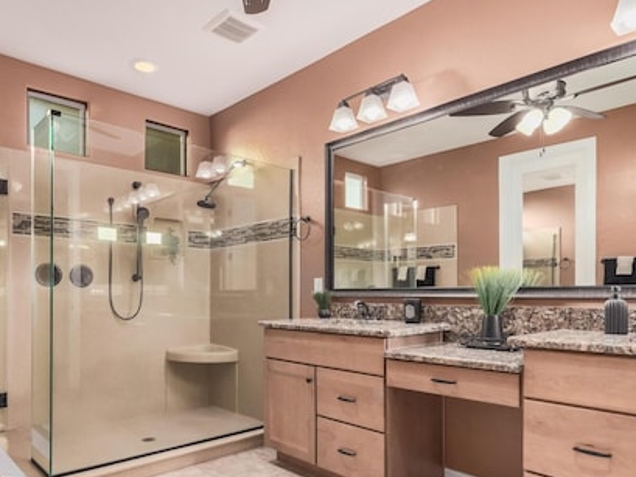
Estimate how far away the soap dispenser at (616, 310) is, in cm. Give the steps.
Endpoints: (616, 285), (616, 335)
Physical size: about 19.8 cm
Size in pixels = 335 - 285 = 50 px
Focal length: about 450 px
Distance = focal length * physical size / size in pixels = 450 * 19.8 / 50 = 178.2 cm
